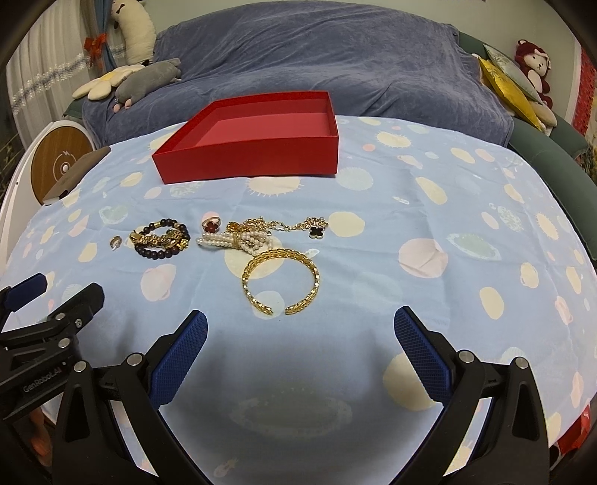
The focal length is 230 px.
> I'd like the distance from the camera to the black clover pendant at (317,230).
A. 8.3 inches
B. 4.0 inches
A
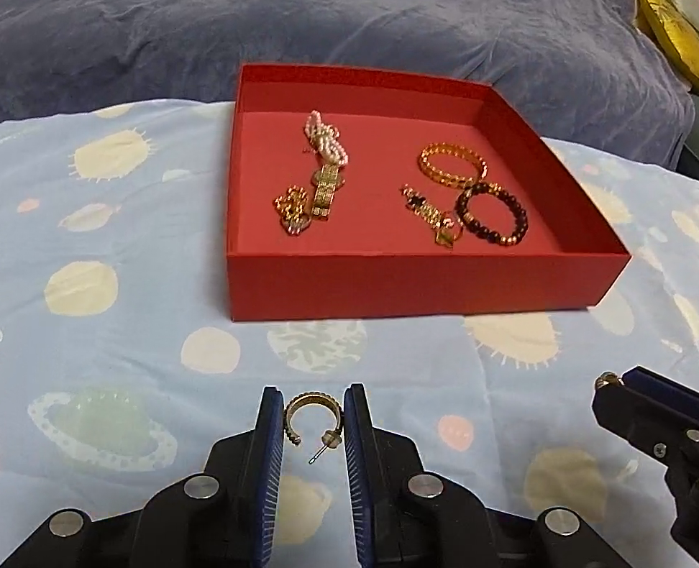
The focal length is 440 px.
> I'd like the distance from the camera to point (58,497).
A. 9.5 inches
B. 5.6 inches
B
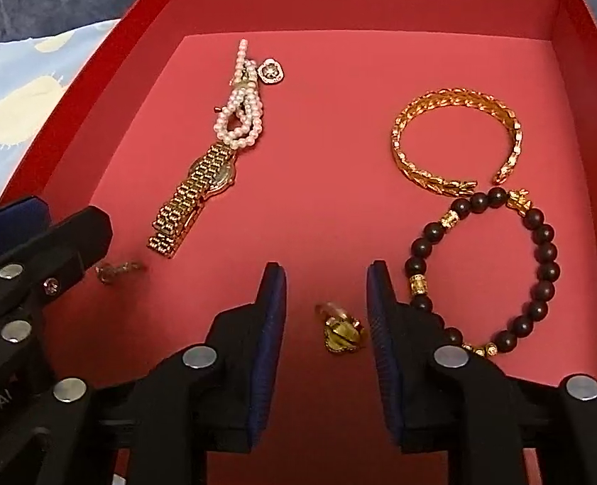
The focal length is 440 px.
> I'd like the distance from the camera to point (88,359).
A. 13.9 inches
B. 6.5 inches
B
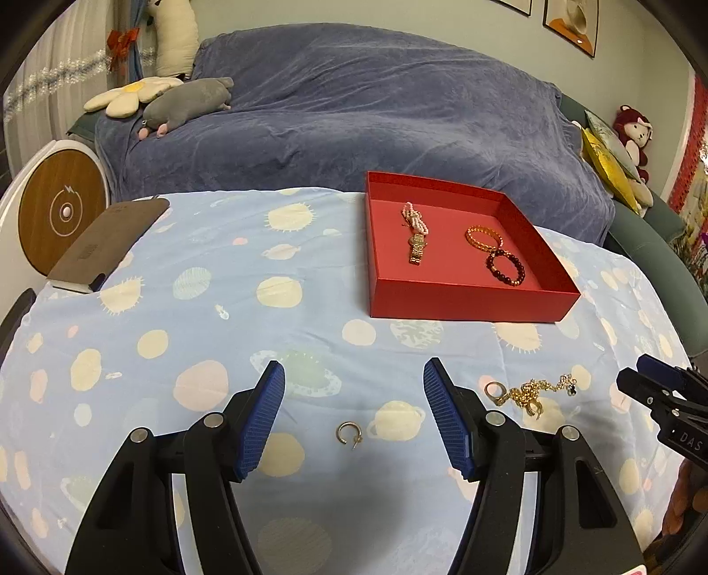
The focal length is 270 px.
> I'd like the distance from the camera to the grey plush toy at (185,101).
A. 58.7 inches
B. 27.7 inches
B
